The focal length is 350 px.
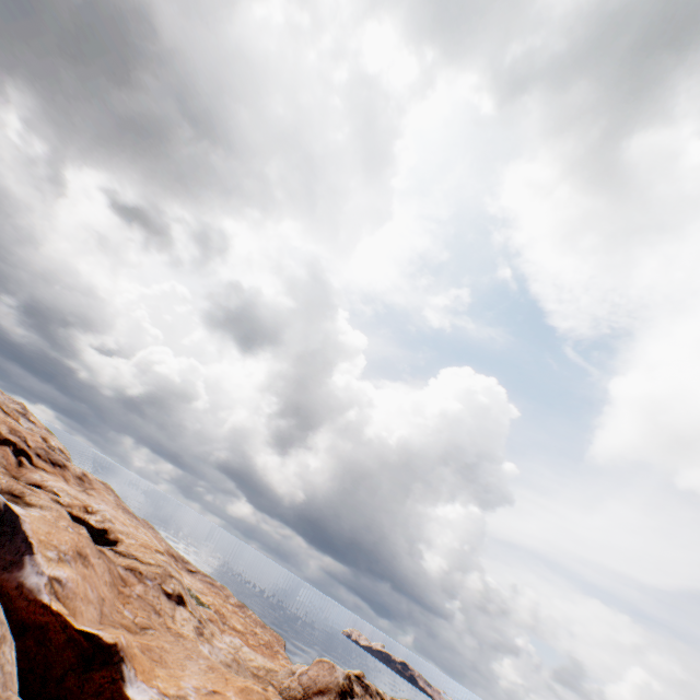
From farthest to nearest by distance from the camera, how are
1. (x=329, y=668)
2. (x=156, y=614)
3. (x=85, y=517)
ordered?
(x=329, y=668)
(x=85, y=517)
(x=156, y=614)

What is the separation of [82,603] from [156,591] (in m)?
9.94

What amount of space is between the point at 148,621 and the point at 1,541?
12.3 m

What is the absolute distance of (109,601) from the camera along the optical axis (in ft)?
82.0

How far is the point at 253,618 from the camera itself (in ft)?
169

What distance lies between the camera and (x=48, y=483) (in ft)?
128

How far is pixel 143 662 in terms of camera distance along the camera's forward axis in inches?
800

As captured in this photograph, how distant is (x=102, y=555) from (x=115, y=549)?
19.7 ft

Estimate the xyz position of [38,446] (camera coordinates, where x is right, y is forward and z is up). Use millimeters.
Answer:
(-38035, 42781, -11832)

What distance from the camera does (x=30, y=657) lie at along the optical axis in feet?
60.8

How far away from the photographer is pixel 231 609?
49.5 meters

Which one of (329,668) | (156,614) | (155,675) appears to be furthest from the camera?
(329,668)

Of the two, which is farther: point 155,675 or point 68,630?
point 155,675

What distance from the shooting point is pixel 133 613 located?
26484 mm

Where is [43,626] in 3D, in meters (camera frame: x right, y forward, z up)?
(-16.35, 18.66, -14.72)

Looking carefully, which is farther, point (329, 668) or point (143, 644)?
point (329, 668)

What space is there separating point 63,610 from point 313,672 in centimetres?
2981

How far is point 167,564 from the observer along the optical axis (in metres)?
34.9

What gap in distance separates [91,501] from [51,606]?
29.4 metres

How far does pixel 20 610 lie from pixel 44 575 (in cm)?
179

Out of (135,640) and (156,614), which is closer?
(135,640)

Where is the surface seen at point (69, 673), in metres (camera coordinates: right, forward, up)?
(-14.78, 18.44, -17.03)

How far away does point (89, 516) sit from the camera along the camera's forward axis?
35406mm
